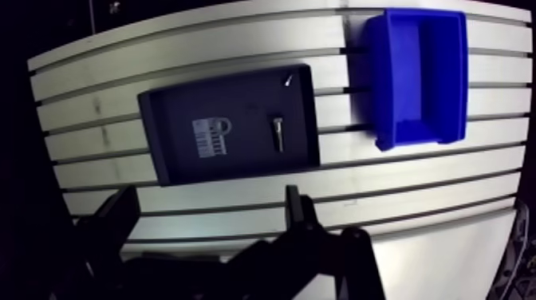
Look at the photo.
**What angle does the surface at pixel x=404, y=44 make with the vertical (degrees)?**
89°

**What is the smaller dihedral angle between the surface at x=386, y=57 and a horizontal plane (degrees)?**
89°

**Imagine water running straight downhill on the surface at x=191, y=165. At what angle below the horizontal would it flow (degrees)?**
1°

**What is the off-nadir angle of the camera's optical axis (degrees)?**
19°

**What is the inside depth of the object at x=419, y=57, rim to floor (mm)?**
72 mm

